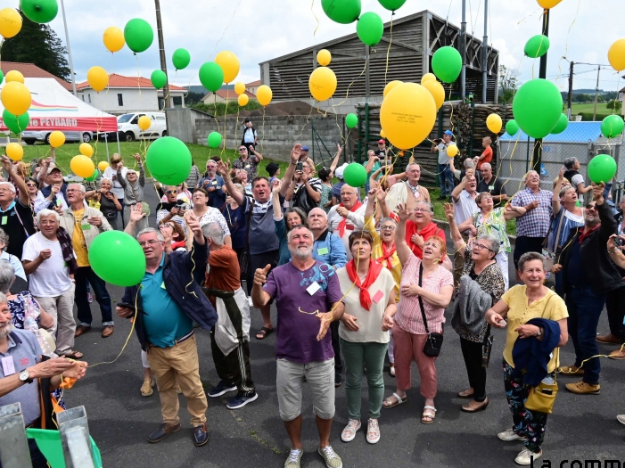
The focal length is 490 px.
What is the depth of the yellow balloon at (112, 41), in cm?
641.0
